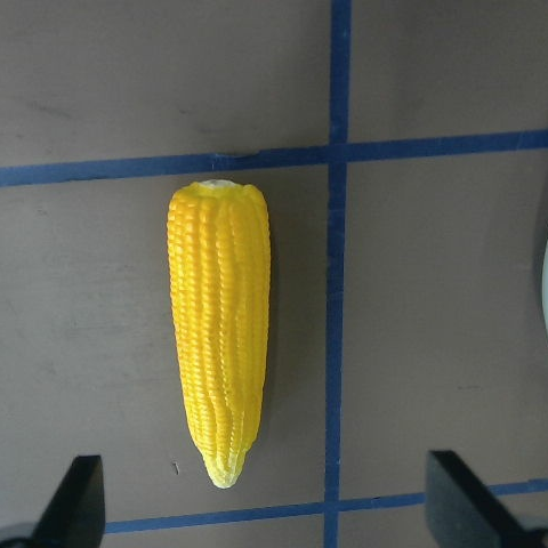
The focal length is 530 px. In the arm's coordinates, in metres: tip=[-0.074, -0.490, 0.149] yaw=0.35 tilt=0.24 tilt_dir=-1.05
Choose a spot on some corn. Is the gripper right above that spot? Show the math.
Corn: at (219, 254)
Spot straight below the gripper: (234, 321)
Error right in the picture ≈ -0.007 m
Error up in the picture ≈ 0.034 m
Picture right, in the arm's axes = (cos(yaw), sin(yaw)) = (cos(0.35), sin(0.35)) = (0.939, 0.343)
Picture up, in the arm's axes = (-sin(yaw), cos(yaw)) = (-0.343, 0.939)
Move = error right × picture right + error up × picture up = -0.007 × (0.939, 0.343) + 0.034 × (-0.343, 0.939) = (-0.018, 0.030) m
New position = tip + move = (-0.074, -0.490) + (-0.018, 0.030) = (-0.092, -0.460) m
Distance to move = √((-0.018)² + 0.030²) = 0.035 m
Lined up (within 0.02 m)? 0.035 ≥ 0.02, so no
